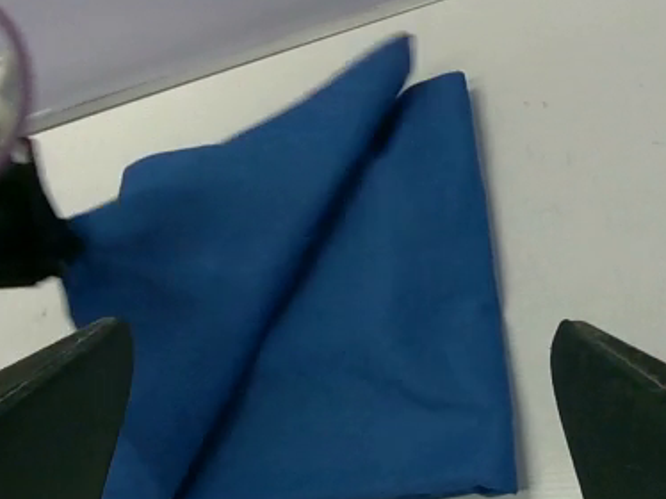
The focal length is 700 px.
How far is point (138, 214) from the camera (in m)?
0.550
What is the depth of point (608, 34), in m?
0.616
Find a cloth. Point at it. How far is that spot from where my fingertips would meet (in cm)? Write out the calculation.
Where the fingertips would meet: at (328, 323), depth ≈ 14.9 cm
Cloth: at (296, 268), depth ≈ 56.8 cm
Ahead = object depth − fingertip depth = 56.8 − 14.9 = 41.9 cm
Right of the fingertips ≈ -3.4 cm
Down from the fingertips ≈ 0.8 cm
Distance = √(ahead² + right² + down²) = √(41.9² + (-3.4)² + 0.8²) = 42.0 cm
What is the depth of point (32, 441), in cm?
10.3
